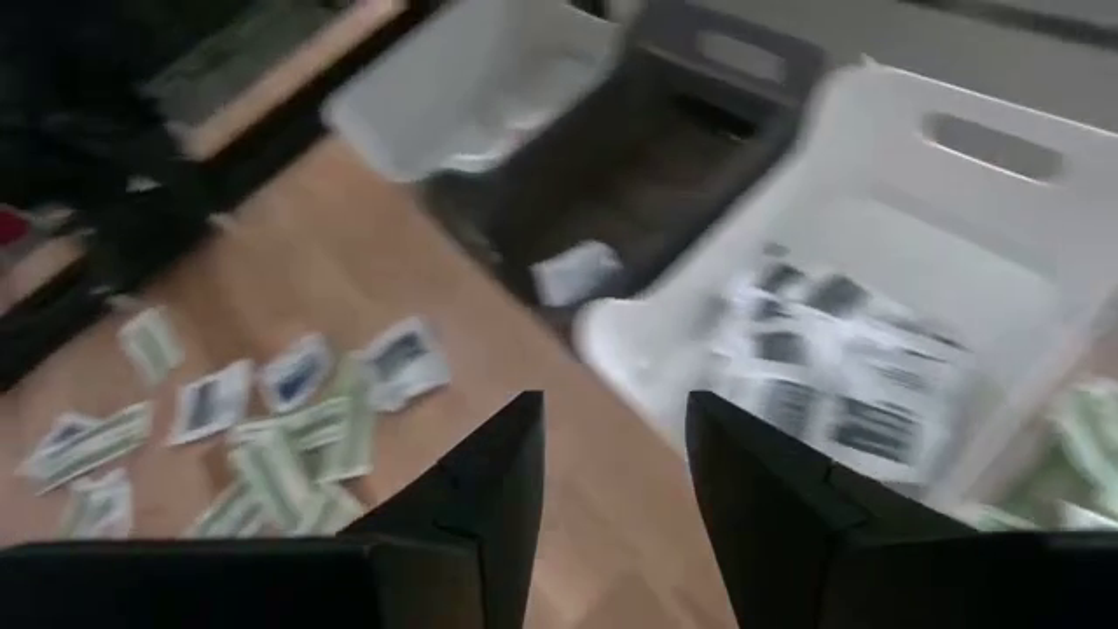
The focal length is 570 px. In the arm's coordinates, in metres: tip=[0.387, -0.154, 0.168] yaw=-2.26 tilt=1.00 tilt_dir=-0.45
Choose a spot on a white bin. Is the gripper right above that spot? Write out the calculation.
White bin: at (984, 243)
Going straight down, the gripper lands at: (735, 570)
Error right in the image: about 0.142 m
Error up in the image: about 0.137 m
Image right, in the arm's axes = (cos(yaw), sin(yaw)) = (cos(-2.26), sin(-2.26)) = (-0.636, -0.772)
Image up, in the arm's axes = (-sin(yaw), cos(yaw)) = (0.772, -0.636)
Move = error right * image right + error up * image up = 0.142 * (-0.636, -0.772) + 0.137 * (0.772, -0.636) = (0.015, -0.197) m
New position = tip + move = (0.387, -0.154) + (0.015, -0.197) = (0.402, -0.351) m
Length of the move = sqrt(0.015^2 + (-0.197)^2) = 0.198 m
Lined up (within 0.02 m)? 0.198 >= 0.02, so no
